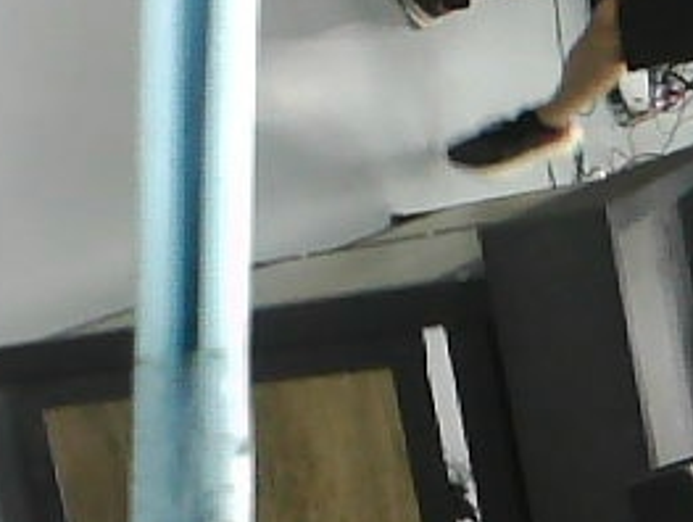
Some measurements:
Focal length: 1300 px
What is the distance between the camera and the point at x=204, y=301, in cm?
9.8 centimetres
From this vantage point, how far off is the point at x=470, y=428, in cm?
119.9 centimetres
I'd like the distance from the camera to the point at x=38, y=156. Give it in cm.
160.4 centimetres
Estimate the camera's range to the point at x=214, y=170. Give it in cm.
10.0 centimetres
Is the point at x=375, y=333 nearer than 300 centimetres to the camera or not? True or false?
true
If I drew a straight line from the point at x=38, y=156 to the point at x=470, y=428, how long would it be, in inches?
27.6 inches
